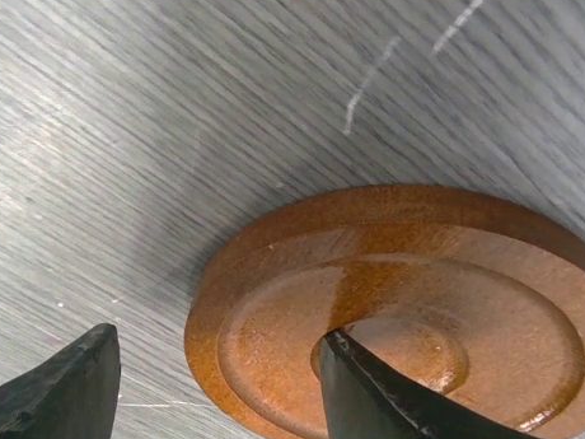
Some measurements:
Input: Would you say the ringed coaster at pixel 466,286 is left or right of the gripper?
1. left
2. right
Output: 2
